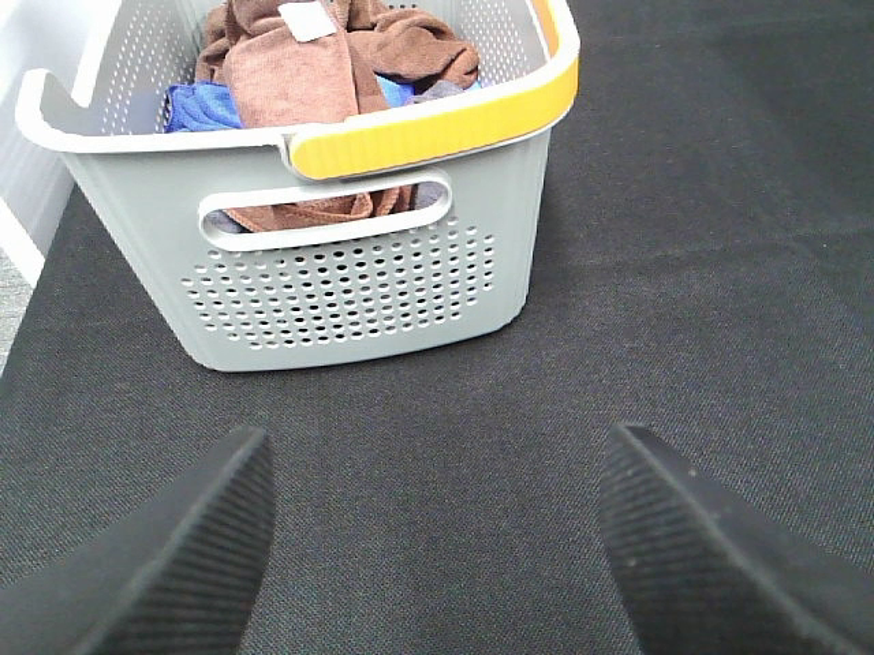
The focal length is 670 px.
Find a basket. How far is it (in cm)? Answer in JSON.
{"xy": [432, 276], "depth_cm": 37.8}
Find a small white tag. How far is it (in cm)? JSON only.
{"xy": [320, 26], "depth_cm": 48.3}
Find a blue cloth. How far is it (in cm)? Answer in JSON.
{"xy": [201, 108], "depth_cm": 49.1}
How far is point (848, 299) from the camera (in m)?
0.45
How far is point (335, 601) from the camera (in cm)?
34.2
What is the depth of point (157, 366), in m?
0.44
